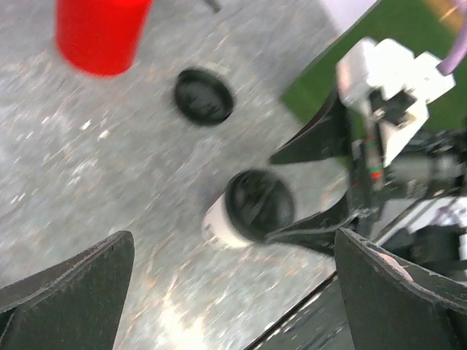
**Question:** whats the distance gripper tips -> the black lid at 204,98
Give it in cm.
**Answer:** 40.5 cm

